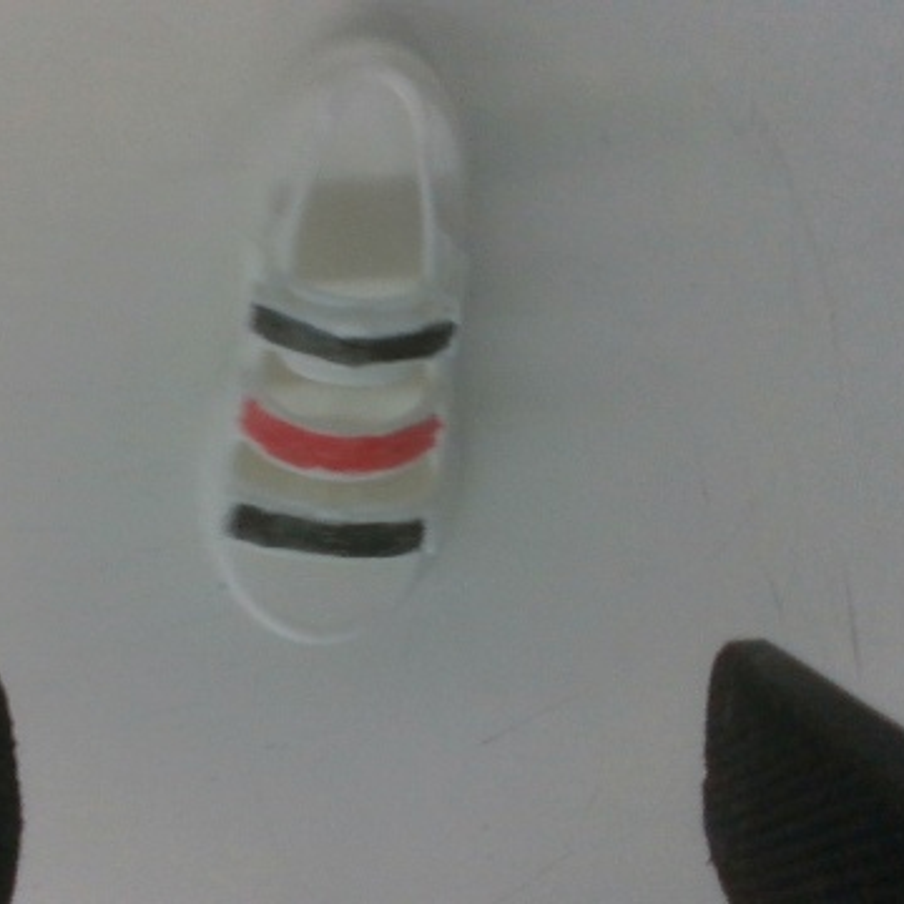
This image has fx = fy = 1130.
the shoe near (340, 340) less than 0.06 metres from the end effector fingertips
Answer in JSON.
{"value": false}
